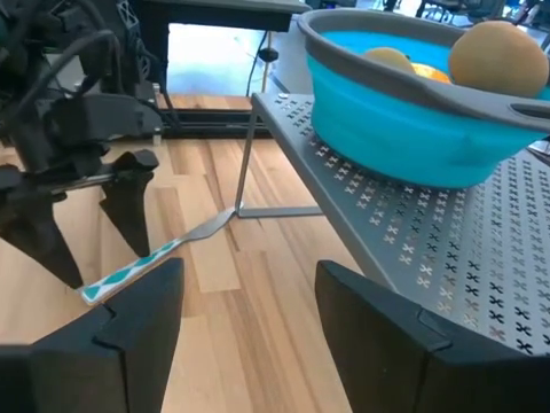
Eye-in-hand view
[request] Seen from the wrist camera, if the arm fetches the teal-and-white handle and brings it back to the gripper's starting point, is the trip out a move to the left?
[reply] yes
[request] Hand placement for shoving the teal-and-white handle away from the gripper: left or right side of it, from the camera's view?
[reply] right
